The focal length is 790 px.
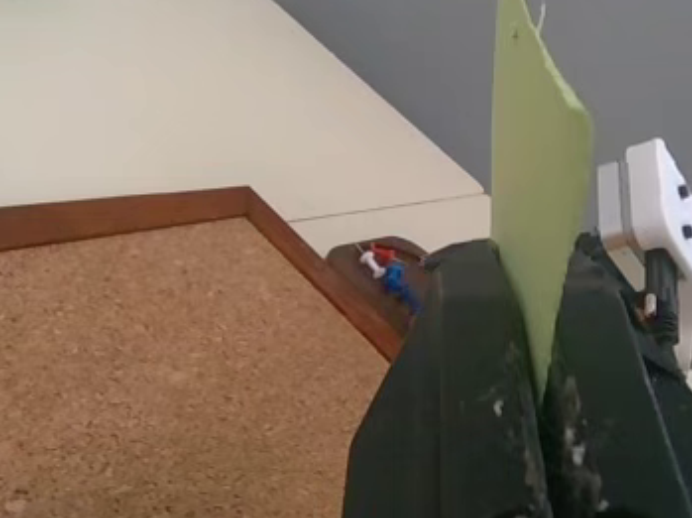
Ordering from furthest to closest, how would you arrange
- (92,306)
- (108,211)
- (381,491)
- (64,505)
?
(108,211) > (92,306) > (64,505) > (381,491)

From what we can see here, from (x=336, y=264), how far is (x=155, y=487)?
6.40 inches

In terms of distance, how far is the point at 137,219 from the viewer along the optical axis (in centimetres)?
30.2

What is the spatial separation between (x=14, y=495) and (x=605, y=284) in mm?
163

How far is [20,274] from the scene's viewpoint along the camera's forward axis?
248 millimetres

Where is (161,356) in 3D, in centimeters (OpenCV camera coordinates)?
(-5.6, 3.0, 25.2)

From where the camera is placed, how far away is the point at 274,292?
0.315m

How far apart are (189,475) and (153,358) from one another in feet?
0.142

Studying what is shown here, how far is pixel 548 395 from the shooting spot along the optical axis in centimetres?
6.5

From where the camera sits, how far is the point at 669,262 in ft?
0.915

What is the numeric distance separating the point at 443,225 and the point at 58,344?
317mm

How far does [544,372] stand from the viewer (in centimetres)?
6.7

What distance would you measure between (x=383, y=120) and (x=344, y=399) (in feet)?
1.247

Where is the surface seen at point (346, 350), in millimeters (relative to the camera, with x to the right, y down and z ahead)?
(1, 35, 309)

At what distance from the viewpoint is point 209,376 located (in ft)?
0.841

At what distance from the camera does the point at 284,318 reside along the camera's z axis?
304 mm

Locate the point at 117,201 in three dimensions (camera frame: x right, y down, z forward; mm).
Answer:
(-85, -22, 304)

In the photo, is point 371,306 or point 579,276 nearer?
point 579,276

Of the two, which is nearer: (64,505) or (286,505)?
(64,505)

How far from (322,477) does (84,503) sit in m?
0.073

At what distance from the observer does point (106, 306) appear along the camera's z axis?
0.846 ft

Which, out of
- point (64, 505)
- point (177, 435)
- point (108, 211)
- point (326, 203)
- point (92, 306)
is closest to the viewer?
point (64, 505)

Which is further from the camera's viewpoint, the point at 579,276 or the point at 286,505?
the point at 286,505
